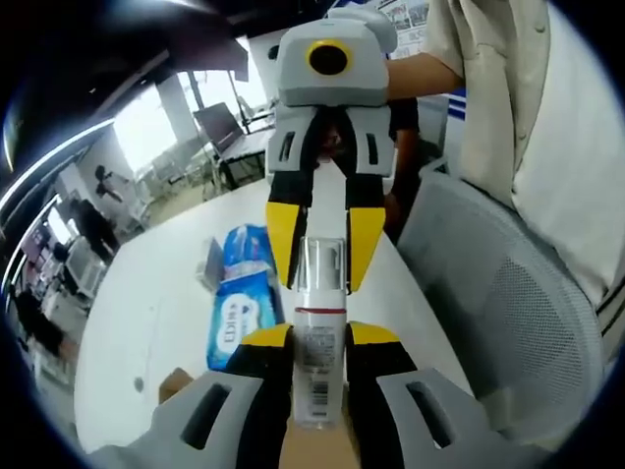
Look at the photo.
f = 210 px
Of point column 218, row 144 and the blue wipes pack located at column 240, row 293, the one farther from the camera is point column 218, row 144.
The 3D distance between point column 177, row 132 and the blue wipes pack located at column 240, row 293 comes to 511.5cm.
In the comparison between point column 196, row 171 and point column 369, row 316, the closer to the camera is point column 369, row 316.
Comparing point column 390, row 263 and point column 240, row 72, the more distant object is point column 240, row 72.
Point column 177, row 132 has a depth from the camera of 364.2cm.
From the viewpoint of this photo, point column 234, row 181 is 99.3cm away.
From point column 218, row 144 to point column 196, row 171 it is 178.6cm.
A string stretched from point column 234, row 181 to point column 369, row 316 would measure 94.5cm.
